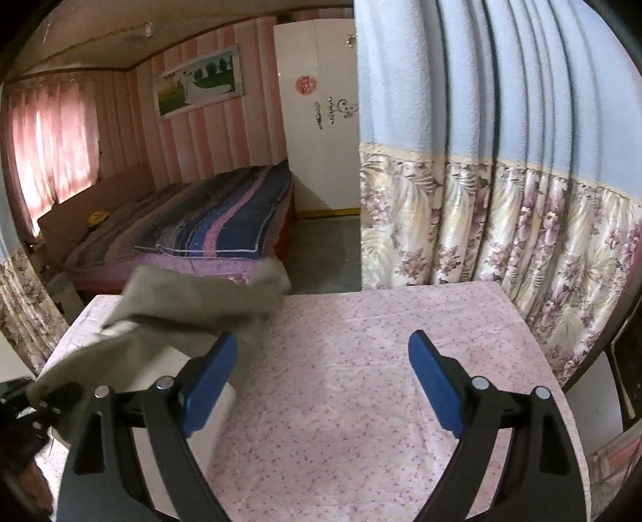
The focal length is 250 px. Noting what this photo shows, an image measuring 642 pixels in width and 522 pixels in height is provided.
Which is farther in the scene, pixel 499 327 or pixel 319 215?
pixel 319 215

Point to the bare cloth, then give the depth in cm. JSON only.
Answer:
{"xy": [361, 361], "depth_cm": 31.4}

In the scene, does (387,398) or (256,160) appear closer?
(387,398)

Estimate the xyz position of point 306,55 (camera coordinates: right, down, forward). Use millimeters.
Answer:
(-140, -1991, 1725)

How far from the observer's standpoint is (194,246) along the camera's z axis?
1.235 metres

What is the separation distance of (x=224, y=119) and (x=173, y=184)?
117.3 centimetres

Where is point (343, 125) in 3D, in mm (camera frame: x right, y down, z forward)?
(214, -1334, 2113)

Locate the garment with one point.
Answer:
(181, 305)

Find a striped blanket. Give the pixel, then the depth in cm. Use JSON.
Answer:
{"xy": [217, 217], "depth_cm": 143.4}

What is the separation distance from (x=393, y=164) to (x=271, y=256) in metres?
1.088

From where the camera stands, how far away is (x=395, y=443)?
20.8 cm

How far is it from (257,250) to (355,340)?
942 millimetres

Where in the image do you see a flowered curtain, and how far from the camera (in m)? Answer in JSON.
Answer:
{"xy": [502, 225], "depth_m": 0.367}

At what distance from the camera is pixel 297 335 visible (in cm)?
37.0

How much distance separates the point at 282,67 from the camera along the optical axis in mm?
1797

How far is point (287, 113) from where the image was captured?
2.065 meters

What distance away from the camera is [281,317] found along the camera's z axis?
1.334 ft

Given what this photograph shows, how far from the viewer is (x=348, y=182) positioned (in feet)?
7.934

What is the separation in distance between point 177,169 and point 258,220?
2494 mm

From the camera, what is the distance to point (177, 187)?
8.561ft

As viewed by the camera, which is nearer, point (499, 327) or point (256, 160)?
point (499, 327)
